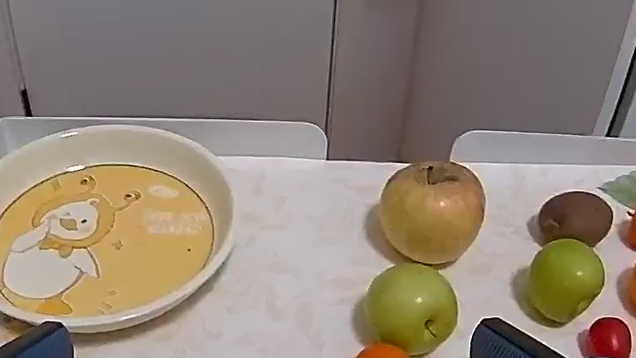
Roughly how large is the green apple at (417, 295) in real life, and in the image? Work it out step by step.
True size ≈ 5.0 cm
Endpoints: (394, 344), (431, 267)
Size in the image = sqrt((431 - 394)^2 + (344 - 267)^2) = 85 px
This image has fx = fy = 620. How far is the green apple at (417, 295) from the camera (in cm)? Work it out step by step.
Depth = focal length * true size / size in the image = 620 * 5.0 / 85 = 36.5 cm
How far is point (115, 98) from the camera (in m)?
1.498
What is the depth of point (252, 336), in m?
0.374
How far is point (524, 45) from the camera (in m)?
0.763
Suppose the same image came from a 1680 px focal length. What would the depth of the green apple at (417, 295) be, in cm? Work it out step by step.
Depth = focal length * true size / size in the image = 1680 * 5.0 / 85 = 98.8 cm
